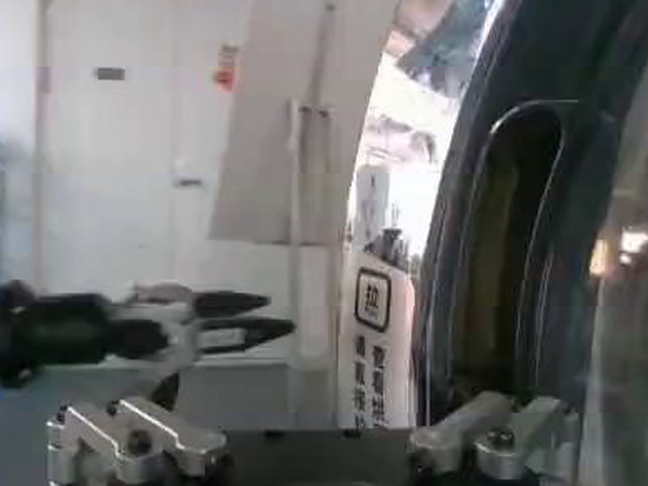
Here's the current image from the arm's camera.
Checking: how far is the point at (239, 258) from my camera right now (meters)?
approx. 3.74 metres
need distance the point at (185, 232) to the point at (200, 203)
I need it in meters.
approx. 0.22 metres
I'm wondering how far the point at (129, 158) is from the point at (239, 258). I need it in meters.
approx. 0.99 metres
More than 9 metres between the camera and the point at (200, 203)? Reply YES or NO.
NO
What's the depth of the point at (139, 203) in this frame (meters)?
approx. 3.58 metres
